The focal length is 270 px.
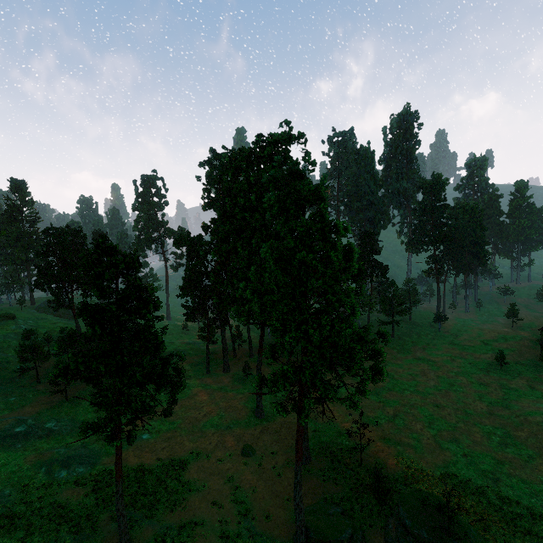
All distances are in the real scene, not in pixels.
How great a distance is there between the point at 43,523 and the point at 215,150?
53.7 metres

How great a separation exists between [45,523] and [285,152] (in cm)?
3827

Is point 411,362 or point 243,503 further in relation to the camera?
point 411,362

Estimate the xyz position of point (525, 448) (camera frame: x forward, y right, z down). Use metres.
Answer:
(31.03, 29.04, 20.22)

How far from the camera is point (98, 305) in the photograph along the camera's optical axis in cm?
1962

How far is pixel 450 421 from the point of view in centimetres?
3644

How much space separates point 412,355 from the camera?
187 ft

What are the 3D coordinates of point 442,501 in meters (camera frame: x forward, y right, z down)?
(23.58, 14.85, 20.00)

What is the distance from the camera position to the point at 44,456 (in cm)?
2831

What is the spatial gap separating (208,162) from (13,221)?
182ft

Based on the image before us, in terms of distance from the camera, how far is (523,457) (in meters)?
29.9

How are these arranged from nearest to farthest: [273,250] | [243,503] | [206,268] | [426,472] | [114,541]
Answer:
1. [273,250]
2. [114,541]
3. [243,503]
4. [426,472]
5. [206,268]

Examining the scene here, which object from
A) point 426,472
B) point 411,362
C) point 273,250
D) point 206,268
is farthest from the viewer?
point 411,362

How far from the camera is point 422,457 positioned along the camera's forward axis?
3069 centimetres

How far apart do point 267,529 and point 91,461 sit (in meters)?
20.3

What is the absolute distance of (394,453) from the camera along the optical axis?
3148 cm

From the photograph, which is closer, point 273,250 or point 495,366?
point 273,250

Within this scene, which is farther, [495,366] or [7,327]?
[7,327]

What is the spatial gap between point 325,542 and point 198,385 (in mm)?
30651

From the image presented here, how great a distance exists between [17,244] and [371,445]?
97186 mm

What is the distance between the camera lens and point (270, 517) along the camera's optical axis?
24891mm

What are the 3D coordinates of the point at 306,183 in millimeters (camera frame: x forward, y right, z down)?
(17938, 2326, -5802)

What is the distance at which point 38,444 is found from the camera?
30484mm
